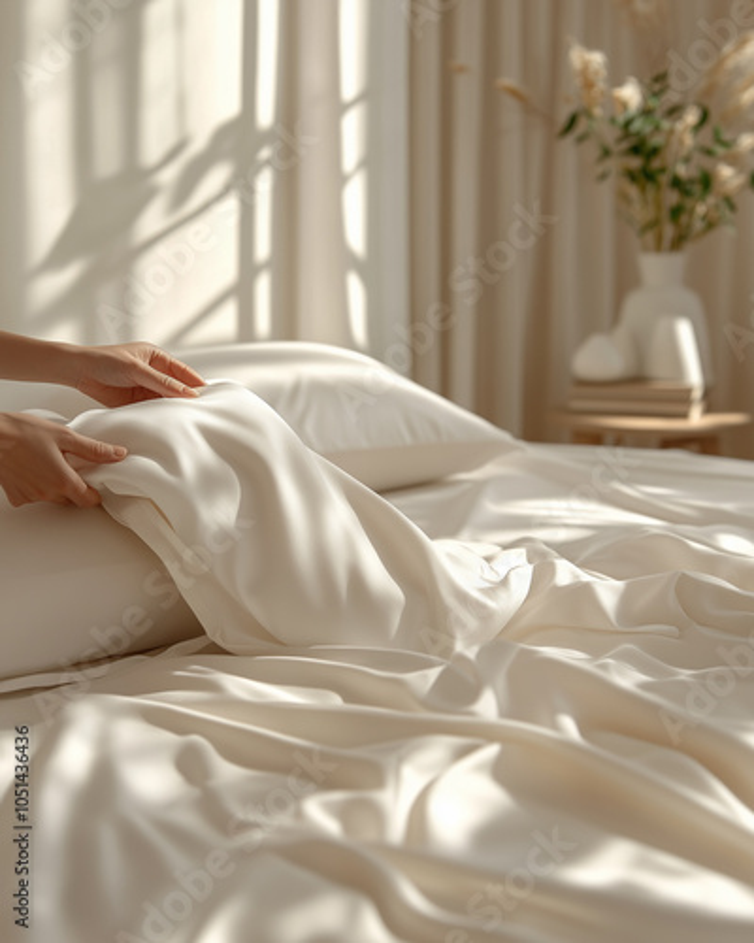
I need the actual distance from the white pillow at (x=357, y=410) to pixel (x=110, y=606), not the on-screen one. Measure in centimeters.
Approximately 71.5 cm.
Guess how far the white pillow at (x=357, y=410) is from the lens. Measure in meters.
It's about 2.537 m away.
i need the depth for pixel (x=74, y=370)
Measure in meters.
Looks like 2.151 m.
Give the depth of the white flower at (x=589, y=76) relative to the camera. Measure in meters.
Roughly 3.524 m.
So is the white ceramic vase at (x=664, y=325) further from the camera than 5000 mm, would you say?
no
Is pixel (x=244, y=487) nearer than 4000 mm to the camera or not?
yes
